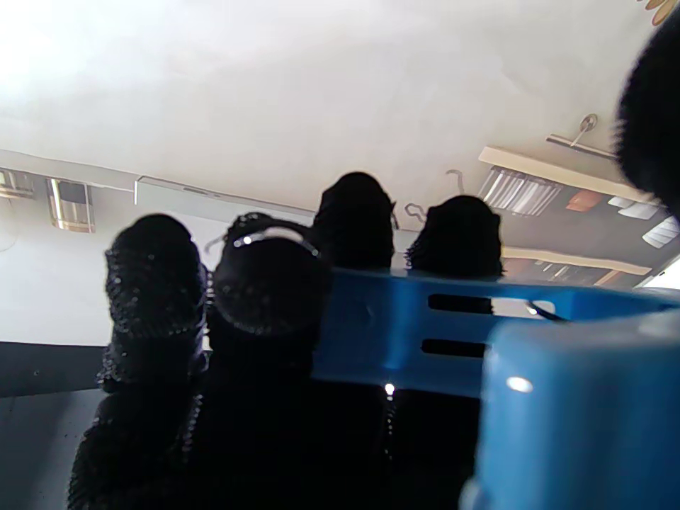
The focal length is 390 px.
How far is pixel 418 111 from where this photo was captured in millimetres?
611

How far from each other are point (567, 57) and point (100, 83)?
0.68m

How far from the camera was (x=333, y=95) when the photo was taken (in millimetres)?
571

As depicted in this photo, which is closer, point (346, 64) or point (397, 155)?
point (346, 64)

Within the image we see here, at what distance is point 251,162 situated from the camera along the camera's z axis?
2.033 ft

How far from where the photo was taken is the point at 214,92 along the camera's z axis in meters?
0.54

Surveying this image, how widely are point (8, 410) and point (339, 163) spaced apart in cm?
235.0

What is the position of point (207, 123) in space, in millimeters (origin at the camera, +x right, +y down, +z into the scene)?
(-195, -194, 566)

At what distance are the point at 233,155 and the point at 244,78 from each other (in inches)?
4.75

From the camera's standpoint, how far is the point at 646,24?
0.58m

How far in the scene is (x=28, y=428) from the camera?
193.0 centimetres

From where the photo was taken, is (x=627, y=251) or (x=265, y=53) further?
(x=627, y=251)

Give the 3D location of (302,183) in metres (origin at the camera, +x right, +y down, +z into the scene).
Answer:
(-0.066, -0.122, 0.664)

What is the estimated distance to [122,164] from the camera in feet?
1.92

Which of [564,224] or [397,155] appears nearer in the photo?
[397,155]

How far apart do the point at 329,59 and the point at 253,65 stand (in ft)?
0.34

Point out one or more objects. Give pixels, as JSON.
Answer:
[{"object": "clip", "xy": [530, 368]}]

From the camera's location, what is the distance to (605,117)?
68.0 cm
